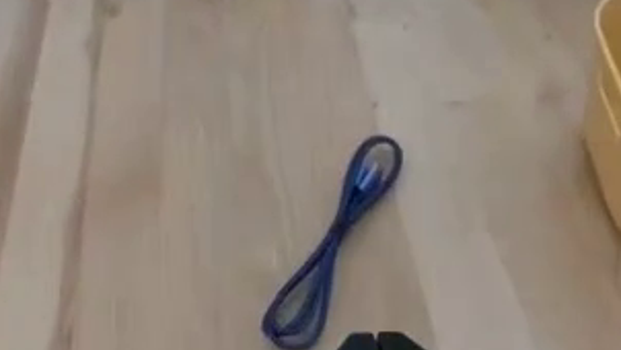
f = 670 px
With the spot at pixel (476, 334) as zero, what's the depth of the spot at pixel (105, 194)?
=> 3.2 inches
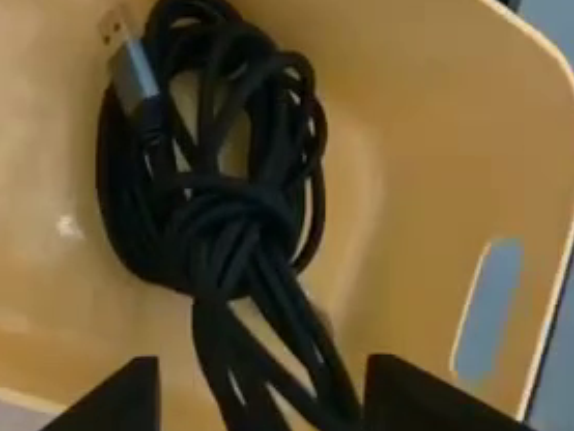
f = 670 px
With the spot at pixel (496, 54) as zero, what's the depth of the spot at pixel (336, 195)?
=> 2.0 inches
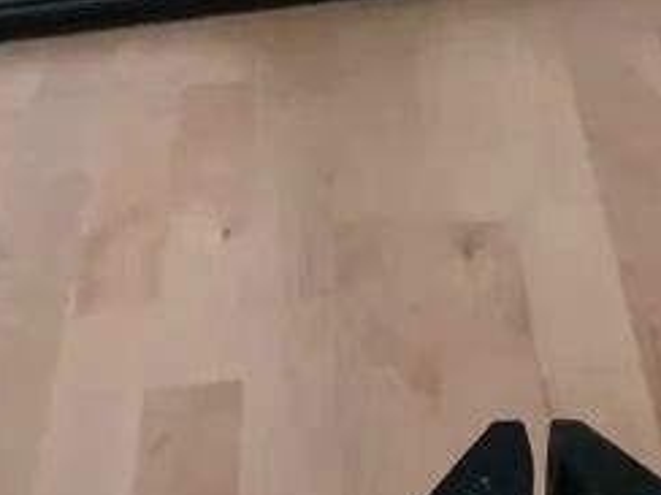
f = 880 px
With the spot at pixel (250, 293) as zero, what's the depth of the spot at pixel (63, 152)?
=> 3.6 inches
